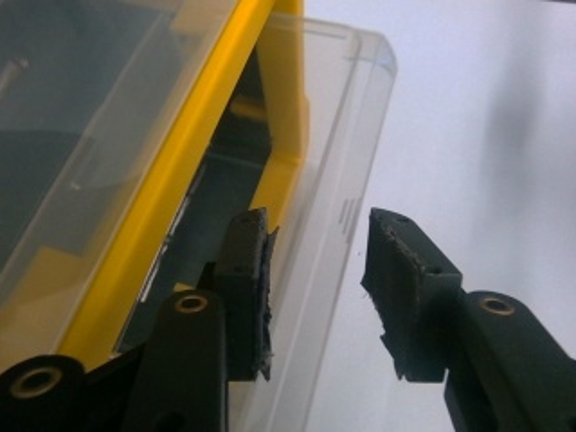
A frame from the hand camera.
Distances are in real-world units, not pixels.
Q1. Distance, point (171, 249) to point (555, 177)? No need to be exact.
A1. 20 cm

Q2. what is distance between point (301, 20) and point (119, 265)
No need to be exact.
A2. 9 cm

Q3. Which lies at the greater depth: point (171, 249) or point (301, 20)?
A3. point (171, 249)

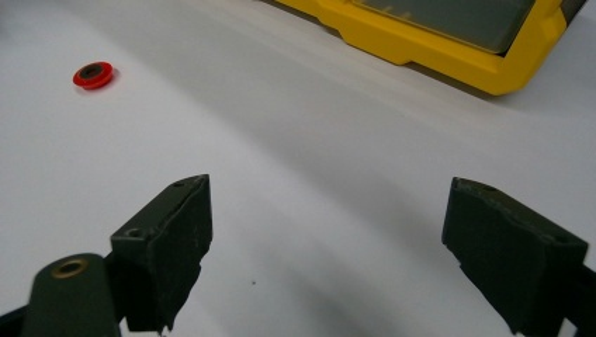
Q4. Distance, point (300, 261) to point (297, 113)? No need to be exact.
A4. 10 cm

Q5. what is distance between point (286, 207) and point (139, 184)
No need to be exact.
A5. 9 cm

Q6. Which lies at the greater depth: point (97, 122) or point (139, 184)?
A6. point (97, 122)

